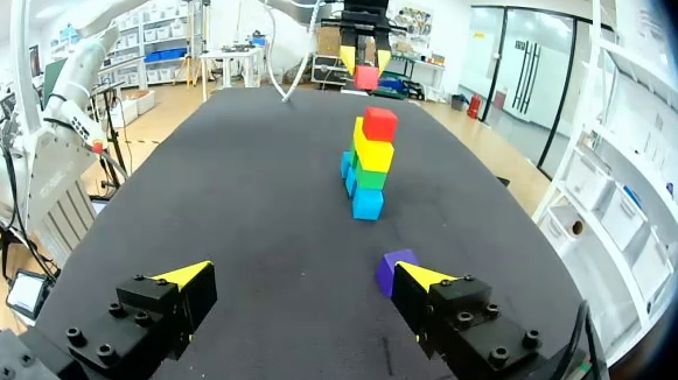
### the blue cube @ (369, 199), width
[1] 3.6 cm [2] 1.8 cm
[1]

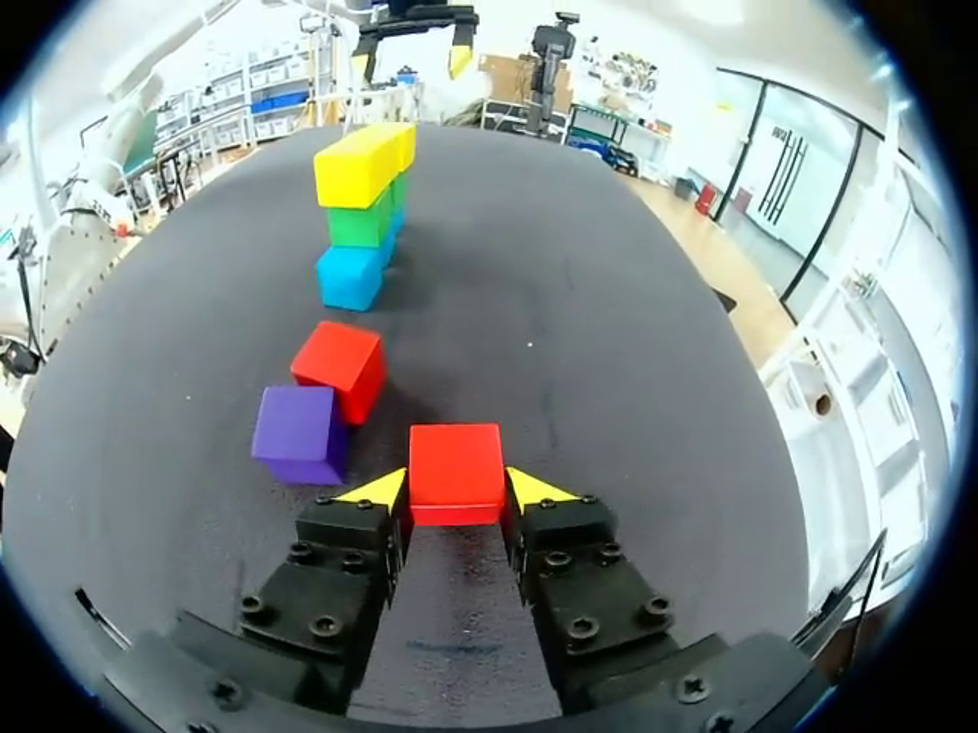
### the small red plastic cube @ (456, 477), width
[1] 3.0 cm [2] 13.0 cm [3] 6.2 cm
[1]

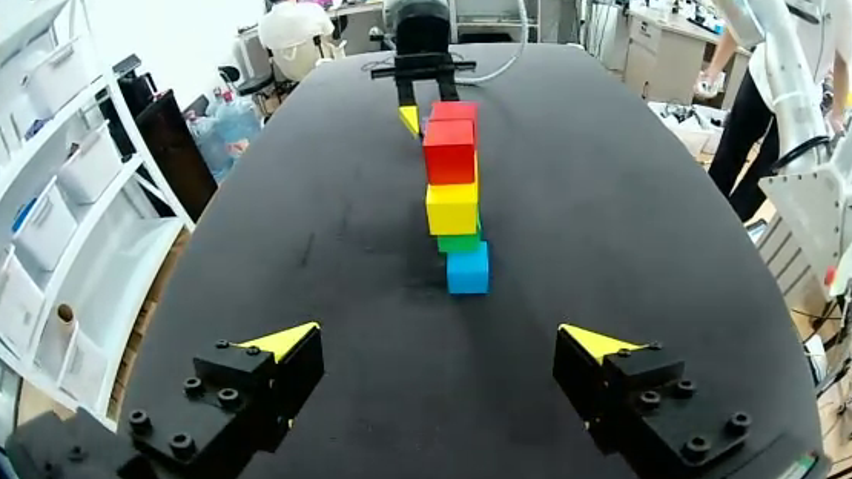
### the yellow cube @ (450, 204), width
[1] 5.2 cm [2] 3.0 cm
[2]

